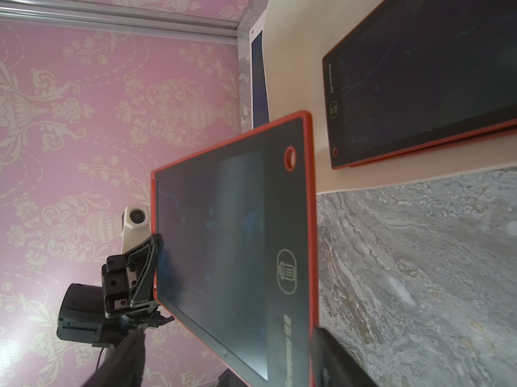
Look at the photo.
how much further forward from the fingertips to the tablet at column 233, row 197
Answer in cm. 8.8 cm
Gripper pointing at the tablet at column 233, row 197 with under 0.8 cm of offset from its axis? No
